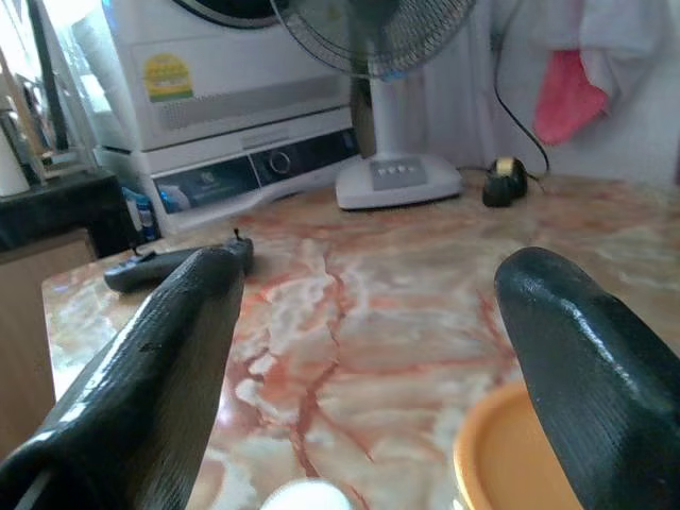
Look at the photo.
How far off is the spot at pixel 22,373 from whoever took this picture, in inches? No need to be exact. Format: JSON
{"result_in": 35}
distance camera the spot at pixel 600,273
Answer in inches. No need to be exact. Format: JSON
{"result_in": 18}
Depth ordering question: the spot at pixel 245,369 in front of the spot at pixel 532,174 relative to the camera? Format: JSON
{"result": true}
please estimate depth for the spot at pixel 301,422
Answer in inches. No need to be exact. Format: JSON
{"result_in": 13}
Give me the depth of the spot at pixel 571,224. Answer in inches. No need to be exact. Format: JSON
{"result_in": 23}
